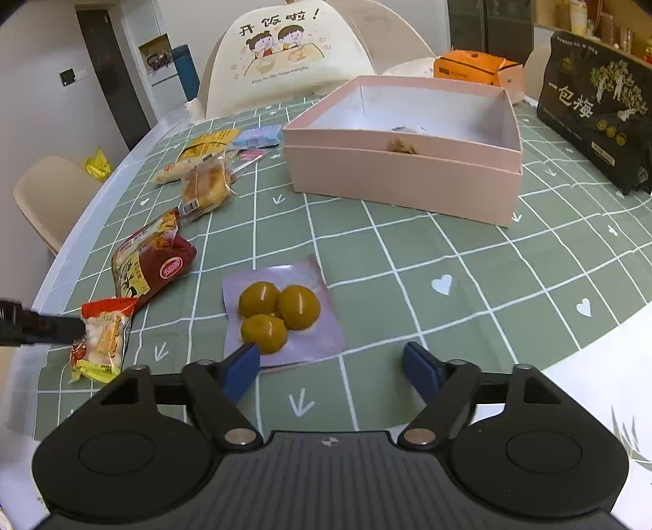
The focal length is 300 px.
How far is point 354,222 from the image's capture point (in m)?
0.246

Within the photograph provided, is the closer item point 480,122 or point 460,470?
point 460,470

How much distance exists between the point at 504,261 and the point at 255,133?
0.357 m

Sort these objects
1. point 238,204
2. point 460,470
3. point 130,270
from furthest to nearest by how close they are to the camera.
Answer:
point 238,204 > point 130,270 > point 460,470

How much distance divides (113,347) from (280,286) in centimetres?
13.7

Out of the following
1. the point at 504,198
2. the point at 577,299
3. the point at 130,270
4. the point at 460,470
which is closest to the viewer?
the point at 460,470

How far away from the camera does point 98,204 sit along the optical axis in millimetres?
409

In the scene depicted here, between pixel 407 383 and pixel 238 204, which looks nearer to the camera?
pixel 407 383

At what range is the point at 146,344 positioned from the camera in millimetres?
196

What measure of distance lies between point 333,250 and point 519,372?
0.168m

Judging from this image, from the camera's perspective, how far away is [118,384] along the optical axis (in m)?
0.069

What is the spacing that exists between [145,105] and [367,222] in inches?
171.20

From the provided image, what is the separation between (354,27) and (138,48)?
13.902 feet

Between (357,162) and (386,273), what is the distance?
9.7cm

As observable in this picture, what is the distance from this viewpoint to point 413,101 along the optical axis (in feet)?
1.118

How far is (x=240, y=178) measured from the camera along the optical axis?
1.106 ft

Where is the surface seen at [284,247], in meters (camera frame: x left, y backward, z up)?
(0.037, -0.241, 0.022)

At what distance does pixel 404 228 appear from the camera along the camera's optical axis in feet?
0.765

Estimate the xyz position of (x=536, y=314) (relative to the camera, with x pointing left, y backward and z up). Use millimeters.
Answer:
(-132, -162, -25)

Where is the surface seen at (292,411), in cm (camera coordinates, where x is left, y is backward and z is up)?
(2.1, -15.2, -7.4)

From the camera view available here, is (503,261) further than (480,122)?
No

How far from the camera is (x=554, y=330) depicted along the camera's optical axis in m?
0.151

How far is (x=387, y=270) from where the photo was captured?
0.679 feet
